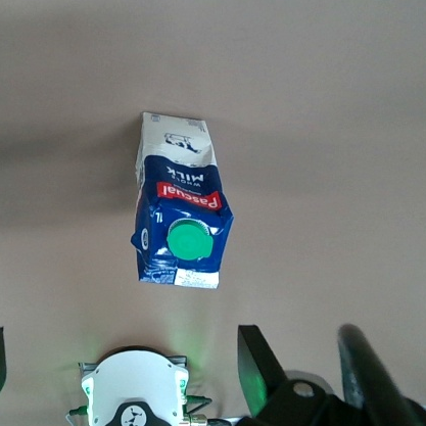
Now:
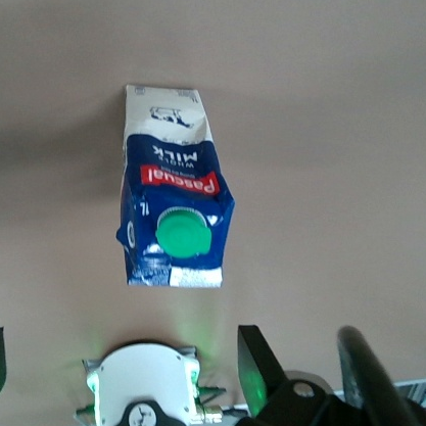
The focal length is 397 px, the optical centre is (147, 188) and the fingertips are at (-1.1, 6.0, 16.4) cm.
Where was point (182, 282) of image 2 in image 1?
[185, 282]
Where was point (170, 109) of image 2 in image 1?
[181, 136]
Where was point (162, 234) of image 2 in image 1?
[172, 239]
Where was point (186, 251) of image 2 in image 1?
[191, 254]
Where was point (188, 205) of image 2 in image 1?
[195, 217]
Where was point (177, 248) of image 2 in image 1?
[183, 252]
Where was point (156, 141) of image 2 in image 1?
[169, 162]
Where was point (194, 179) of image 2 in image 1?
[200, 196]
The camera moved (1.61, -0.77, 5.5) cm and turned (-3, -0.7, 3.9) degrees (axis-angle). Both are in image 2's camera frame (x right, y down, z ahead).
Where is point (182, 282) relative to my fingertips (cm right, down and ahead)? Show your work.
Match in image 1: (185, 282)
Lens distortion: small
With the camera's turn undone = (185, 282) rotated by (3, 0.7, -3.9) degrees = (195, 257)
Disparity in y = 257 − 282 = -25 px
Pixels from centre = 257 − 188 = 69 px
Depth = (focal length × move down − pixels from centre × move ahead) ÷ disparity = (397 × (-0.77) − 69 × 5.5) ÷ (-25) = (-305.69 − 379.5) ÷ (-25) = -685.19 ÷ (-25) = 27.4 cm
Right of the camera = (x − centre x) × depth ÷ focal length = (182 − 147) × 27.4 ÷ 397 = 2.4 cm
Down from the camera = (y − centre y) × depth ÷ focal length = (282 − 188) × 27.4 ÷ 397 = 6.5 cm
Offset = (right, down, depth) − fingertips = (2.4, 6.5, 27.4) − (-1.1, 6.0, 16.4) = (3.5, 0.5, 11.0) cm
Between the fingers? no
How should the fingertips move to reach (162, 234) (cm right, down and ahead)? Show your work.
Match in image 1: (172, 239)
Lens distortion: small
With the camera's turn undone = (172, 239) rotated by (3, 0.7, -3.9) degrees = (179, 216)
Disparity in y = 216 − 234 = -18 px
Pixels from centre = 216 − 188 = 28 px
Depth = (focal length × move down − pixels from centre × move ahead) ÷ disparity = (397 × (-0.77) − 28 × 5.5) ÷ (-18) = (-305.69 − 154) ÷ (-18) = -459.69 ÷ (-18) = 25.5 cm
Right of the camera = (x − centre x) × depth ÷ focal length = (162 − 147) × 25.5 ÷ 397 = 1.0 cm
Down from the camera = (y − centre y) × depth ÷ focal length = (234 − 188) × 25.5 ÷ 397 = 3.0 cm
Offset = (right, down, depth) − fingertips = (1.0, 3.0, 25.5) − (-1.1, 6.0, 16.4) = (2.1, -3.0, 9.1) cm
Between the fingers? no
